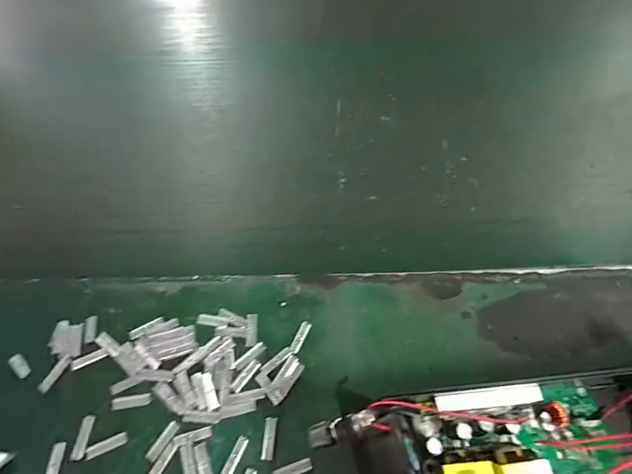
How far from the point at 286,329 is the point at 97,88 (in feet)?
4.00

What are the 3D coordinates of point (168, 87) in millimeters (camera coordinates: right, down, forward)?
(-500, -505, 1269)

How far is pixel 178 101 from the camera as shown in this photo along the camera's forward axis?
1.28 m

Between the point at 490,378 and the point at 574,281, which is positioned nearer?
the point at 490,378

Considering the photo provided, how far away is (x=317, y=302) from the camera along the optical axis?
0.37 meters

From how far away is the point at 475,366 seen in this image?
34.4cm

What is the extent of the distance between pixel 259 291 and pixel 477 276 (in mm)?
223

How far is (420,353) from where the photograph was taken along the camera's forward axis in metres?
0.34

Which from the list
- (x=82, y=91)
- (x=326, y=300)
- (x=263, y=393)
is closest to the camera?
(x=263, y=393)

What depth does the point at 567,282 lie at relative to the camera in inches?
14.69

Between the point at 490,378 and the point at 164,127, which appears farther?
the point at 164,127

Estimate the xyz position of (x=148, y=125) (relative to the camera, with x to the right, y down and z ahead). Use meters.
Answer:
(-0.556, -0.370, 1.246)

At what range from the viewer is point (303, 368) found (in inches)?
13.33

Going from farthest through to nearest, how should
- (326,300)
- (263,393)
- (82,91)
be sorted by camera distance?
(82,91) > (326,300) > (263,393)

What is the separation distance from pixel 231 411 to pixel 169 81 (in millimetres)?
1239

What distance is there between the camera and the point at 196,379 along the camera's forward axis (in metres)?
0.33

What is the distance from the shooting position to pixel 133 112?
4.072ft

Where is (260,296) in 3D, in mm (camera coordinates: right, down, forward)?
(-55, 59, 373)

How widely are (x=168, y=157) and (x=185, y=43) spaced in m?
0.40

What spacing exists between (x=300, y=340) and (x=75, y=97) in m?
1.21

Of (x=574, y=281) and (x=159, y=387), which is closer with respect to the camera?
(x=159, y=387)

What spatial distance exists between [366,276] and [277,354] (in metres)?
0.12

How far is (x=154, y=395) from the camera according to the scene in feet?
1.07
